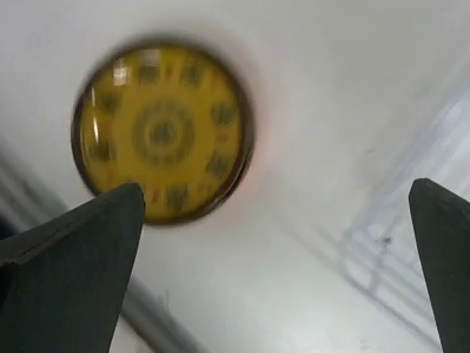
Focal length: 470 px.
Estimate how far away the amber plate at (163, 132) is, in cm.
39.2
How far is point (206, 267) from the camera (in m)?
0.389
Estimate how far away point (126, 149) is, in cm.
38.5
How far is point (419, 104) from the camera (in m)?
0.370
